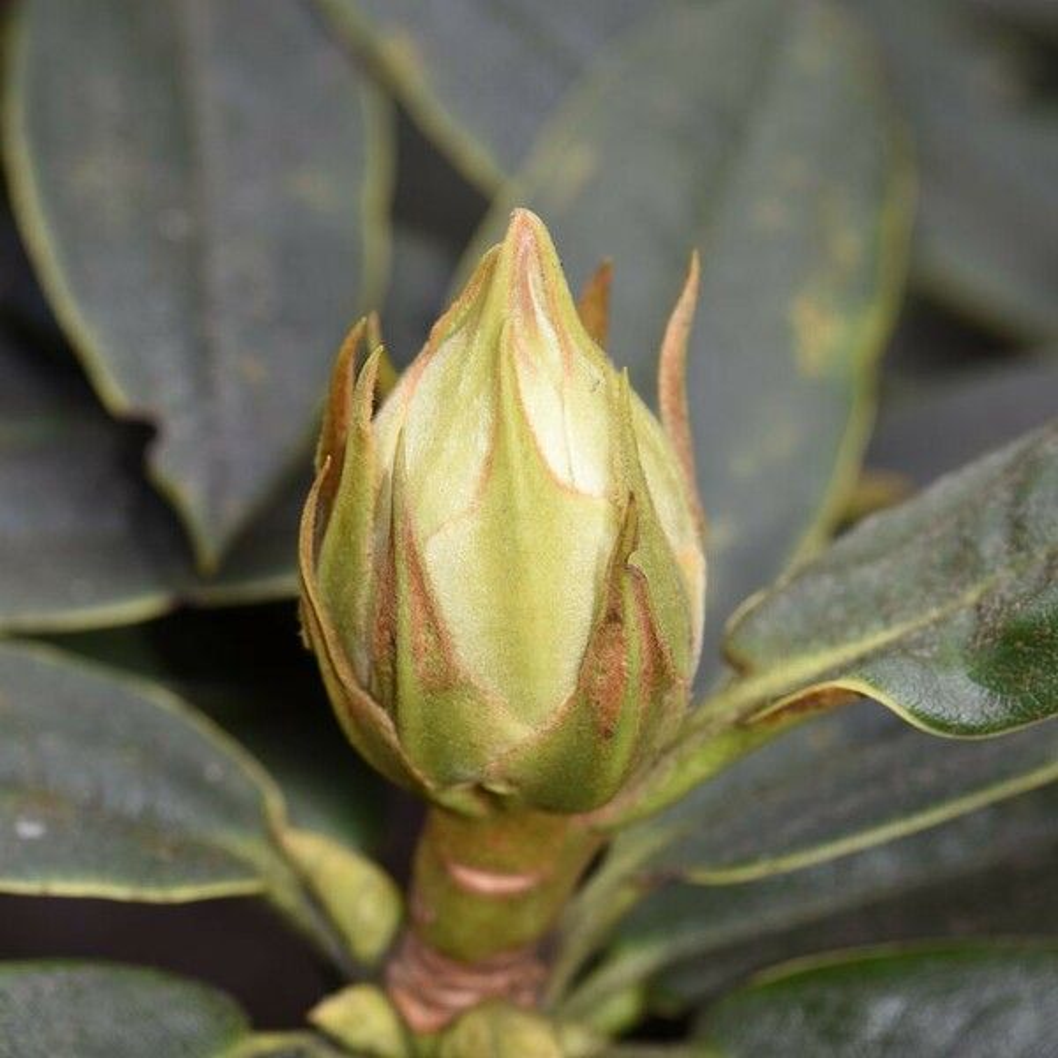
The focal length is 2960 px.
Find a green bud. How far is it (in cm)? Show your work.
Pixel: (508, 549)
Edge pixels: (503, 792), (519, 210)
Size in the image = sqrt((519 - 503)^2 + (792 - 210)^2) = 582 px
Real size: about 3.5 cm
Depth = focal length * real size / size in the image = 2960 * 3.5 / 582 = 17.8 cm
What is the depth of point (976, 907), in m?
0.23
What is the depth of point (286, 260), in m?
0.25
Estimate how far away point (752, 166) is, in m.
0.26
